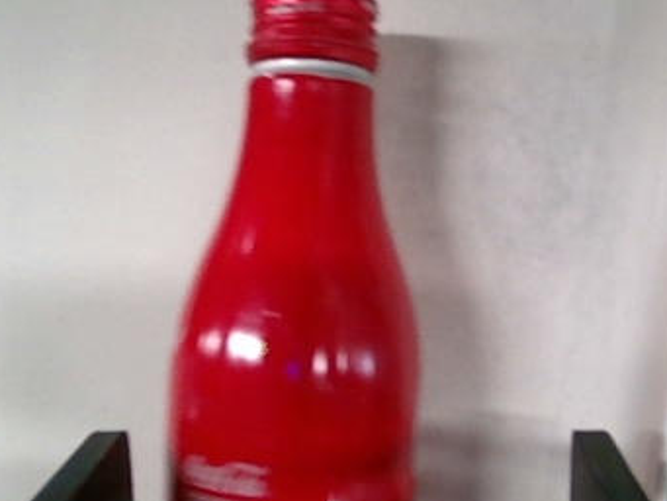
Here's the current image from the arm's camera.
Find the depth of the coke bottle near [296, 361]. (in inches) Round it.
About 5 in.
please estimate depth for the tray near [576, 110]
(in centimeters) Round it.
It's about 18 cm away.
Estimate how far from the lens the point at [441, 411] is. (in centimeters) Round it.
Roughly 19 cm from the viewpoint.
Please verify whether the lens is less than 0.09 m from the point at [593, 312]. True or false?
False
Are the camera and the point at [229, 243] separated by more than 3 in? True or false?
True
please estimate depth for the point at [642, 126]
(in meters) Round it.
It's 0.17 m away.
